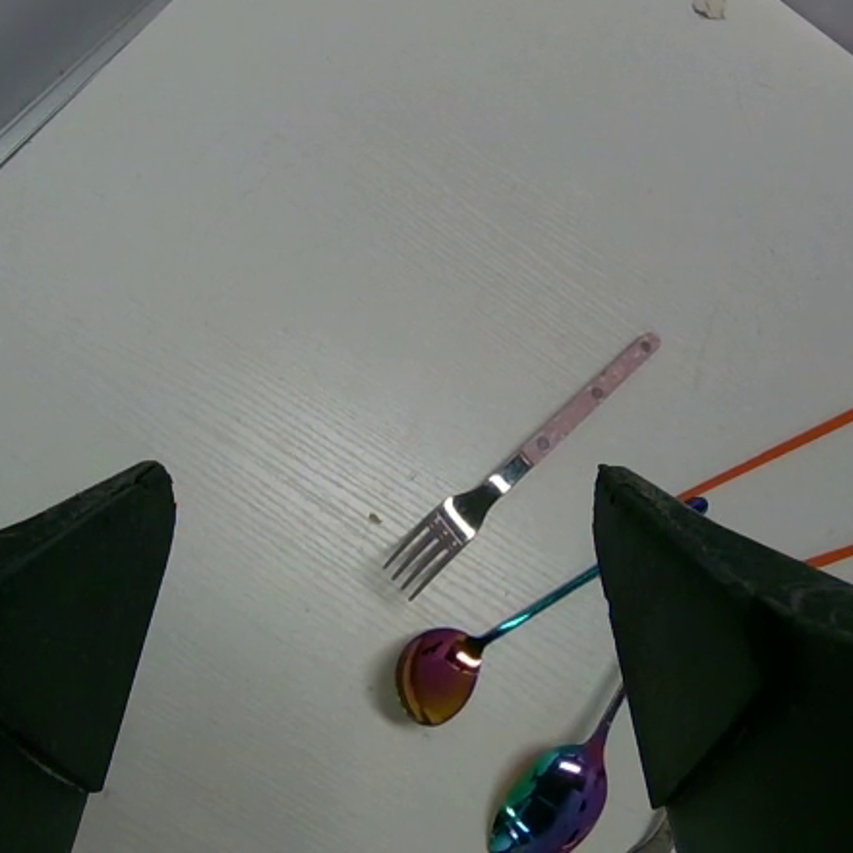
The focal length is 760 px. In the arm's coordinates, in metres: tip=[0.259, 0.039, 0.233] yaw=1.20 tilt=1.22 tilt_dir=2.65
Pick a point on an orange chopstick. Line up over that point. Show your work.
Orange chopstick: at (850, 552)
Going straight down, the gripper lands at: (256, 573)
Gap right in the picture ≈ 0.342 m
Gap up in the picture ≈ 0.020 m
Picture right, in the arm's axes = (cos(yaw), sin(yaw)) = (cos(1.20), sin(1.20)) = (0.362, 0.932)
Picture up, in the arm's axes = (-sin(yaw), cos(yaw)) = (-0.932, 0.362)
Move = gap right * picture right + gap up * picture up = 0.342 * (0.362, 0.932) + 0.020 * (-0.932, 0.362) = (0.105, 0.326) m
New position = tip + move = (0.259, 0.039) + (0.105, 0.326) = (0.364, 0.365) m
Distance to move = sqrt(0.105^2 + 0.326^2) = 0.342 m
Already lined up (within 0.02 m)? 0.342 >= 0.02, so no
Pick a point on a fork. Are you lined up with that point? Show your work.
Fork: at (445, 532)
Going straight down, the gripper lands at: (256, 573)
Gap right in the picture ≈ 0.092 m
Gap up in the picture ≈ 0.023 m
Picture right, in the arm's axes = (cos(yaw), sin(yaw)) = (cos(1.20), sin(1.20)) = (0.362, 0.932)
Picture up, in the arm's axes = (-sin(yaw), cos(yaw)) = (-0.932, 0.362)
Move = gap right * picture right + gap up * picture up = 0.092 * (0.362, 0.932) + 0.023 * (-0.932, 0.362) = (0.012, 0.094) m
New position = tip + move = (0.259, 0.039) + (0.012, 0.094) = (0.271, 0.133) m
Distance to move = sqrt(0.012^2 + 0.094^2) = 0.095 m
Lined up (within 0.02 m)? 0.095 >= 0.02, so no
